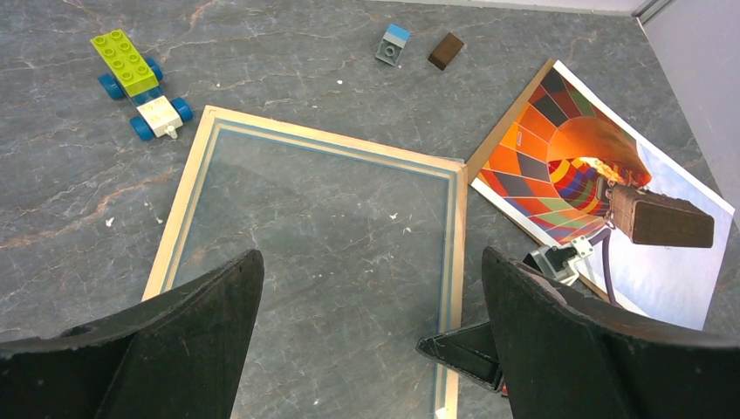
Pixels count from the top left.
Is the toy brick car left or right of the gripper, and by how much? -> Best guess: 0.245 m to the left.
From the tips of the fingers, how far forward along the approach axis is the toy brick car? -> Looks like 0.264 m.
